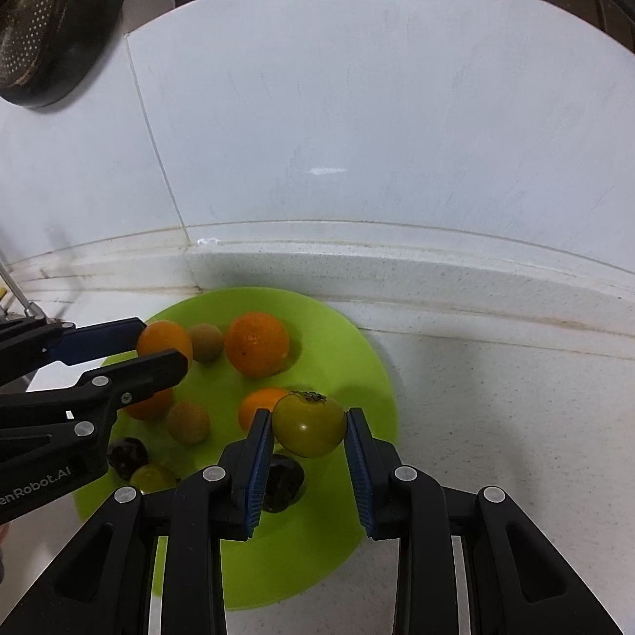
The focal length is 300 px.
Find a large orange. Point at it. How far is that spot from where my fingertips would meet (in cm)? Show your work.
Where the fingertips would meet: pixel (310, 418), depth ≈ 12.9 cm
Large orange: pixel (257, 344), depth ≈ 17.4 cm
Ahead = object depth - fingertip depth = 17.4 - 12.9 = 4.5 cm
Right of the fingertips ≈ -3.1 cm
Down from the fingertips ≈ -3.1 cm
Distance = √(ahead² + right² + down²) = √(4.5² + (-3.1)² + (-3.1)²) = 6.3 cm
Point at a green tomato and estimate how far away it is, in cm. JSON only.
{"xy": [309, 425], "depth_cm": 10.6}
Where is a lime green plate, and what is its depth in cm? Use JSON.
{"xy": [368, 370], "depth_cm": 17.3}
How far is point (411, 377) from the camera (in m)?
0.187
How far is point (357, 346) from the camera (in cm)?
18.4
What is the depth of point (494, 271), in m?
0.184
